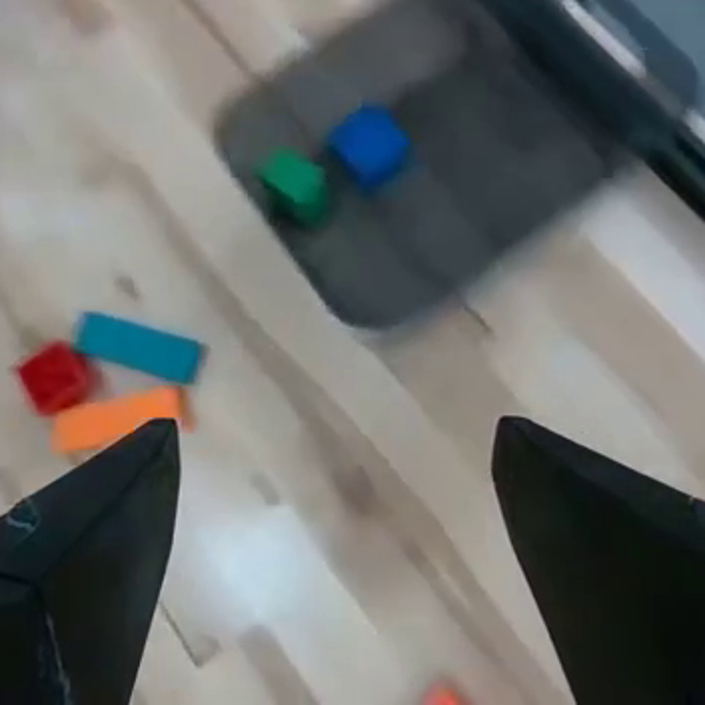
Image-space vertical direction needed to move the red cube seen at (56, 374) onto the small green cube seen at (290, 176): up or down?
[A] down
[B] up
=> [B]
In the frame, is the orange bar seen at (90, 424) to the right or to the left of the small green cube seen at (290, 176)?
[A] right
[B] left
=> [B]
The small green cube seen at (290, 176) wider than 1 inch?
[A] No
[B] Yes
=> [B]
